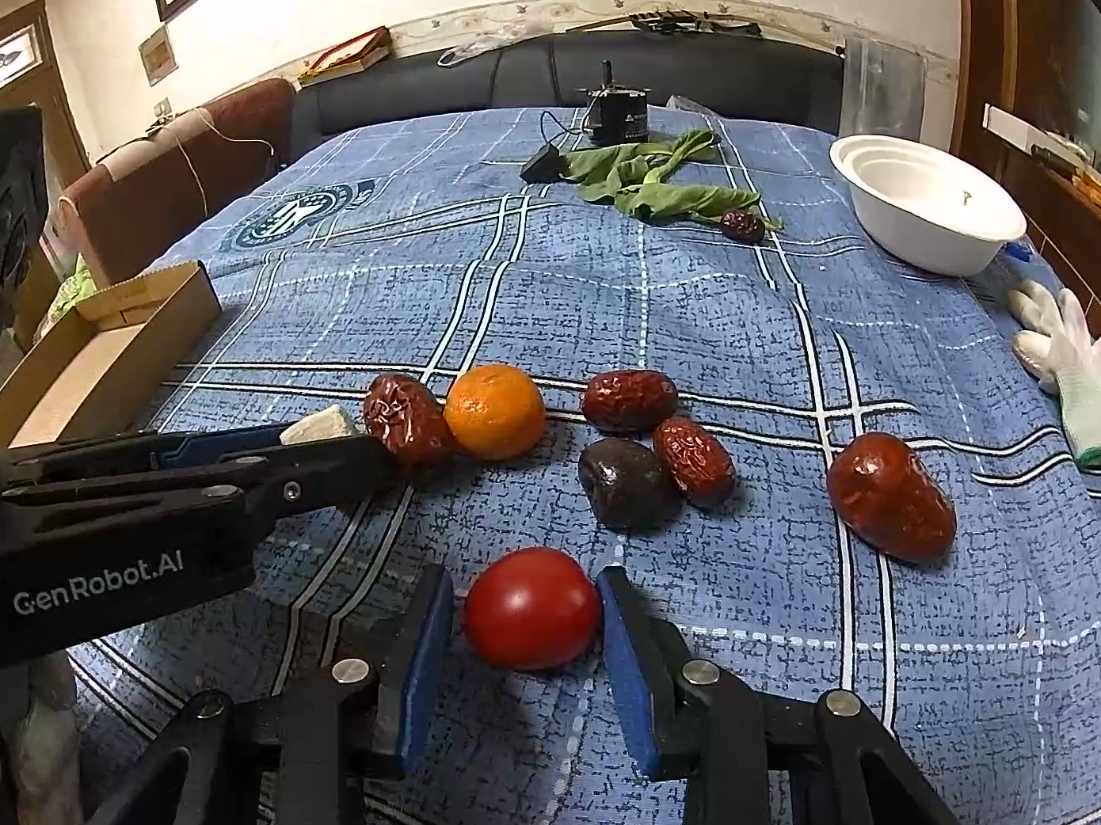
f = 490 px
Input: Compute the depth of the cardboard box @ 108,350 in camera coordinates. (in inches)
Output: 10.7 in
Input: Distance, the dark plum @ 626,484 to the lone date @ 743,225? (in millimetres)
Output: 197 mm
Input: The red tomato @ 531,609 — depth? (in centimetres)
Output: 10.1 cm
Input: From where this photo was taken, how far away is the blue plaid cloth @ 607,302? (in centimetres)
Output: 20.3 cm
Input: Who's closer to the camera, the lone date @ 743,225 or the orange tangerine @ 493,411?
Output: the orange tangerine
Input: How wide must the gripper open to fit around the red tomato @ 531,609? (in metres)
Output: 0.032 m
